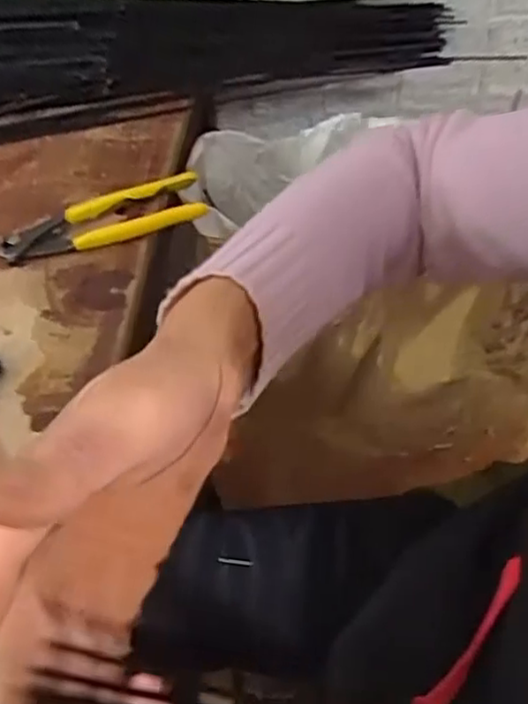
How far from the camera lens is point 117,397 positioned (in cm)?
18.6

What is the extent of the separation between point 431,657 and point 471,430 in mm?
247

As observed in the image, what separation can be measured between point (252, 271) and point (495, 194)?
13.4 cm

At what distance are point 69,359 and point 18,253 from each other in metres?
0.106

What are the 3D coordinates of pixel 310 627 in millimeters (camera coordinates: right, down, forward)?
(33, 196, 485)

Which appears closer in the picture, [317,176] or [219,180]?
[317,176]

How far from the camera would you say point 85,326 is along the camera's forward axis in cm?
49.7

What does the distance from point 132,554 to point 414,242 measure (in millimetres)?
251

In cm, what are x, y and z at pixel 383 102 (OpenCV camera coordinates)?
(12.0, -25.3, 73.4)

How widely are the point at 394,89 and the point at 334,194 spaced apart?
390mm

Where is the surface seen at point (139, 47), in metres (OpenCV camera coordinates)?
(-0.112, -0.271, 0.626)

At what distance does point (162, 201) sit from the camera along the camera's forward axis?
1.779 feet

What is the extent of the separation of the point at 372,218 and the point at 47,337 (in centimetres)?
24.7

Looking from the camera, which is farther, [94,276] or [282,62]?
[282,62]

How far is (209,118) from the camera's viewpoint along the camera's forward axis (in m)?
0.675

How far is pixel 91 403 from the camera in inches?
7.31

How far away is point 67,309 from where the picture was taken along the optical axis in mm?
502

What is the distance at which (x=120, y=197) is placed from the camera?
546 millimetres

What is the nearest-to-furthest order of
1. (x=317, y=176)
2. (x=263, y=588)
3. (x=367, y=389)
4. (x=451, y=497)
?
(x=317, y=176)
(x=263, y=588)
(x=451, y=497)
(x=367, y=389)

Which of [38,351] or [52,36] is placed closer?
[38,351]

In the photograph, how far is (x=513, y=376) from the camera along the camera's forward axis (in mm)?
671

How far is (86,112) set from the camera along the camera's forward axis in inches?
24.44

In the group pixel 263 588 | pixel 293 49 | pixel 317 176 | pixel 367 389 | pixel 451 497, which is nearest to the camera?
pixel 317 176
